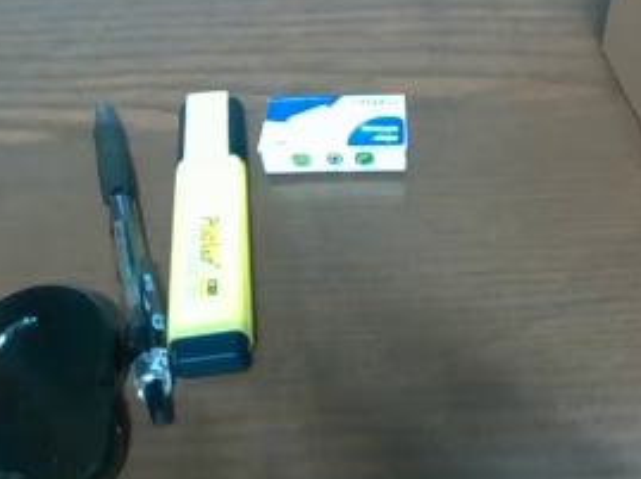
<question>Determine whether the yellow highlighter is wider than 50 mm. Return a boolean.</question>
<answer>false</answer>
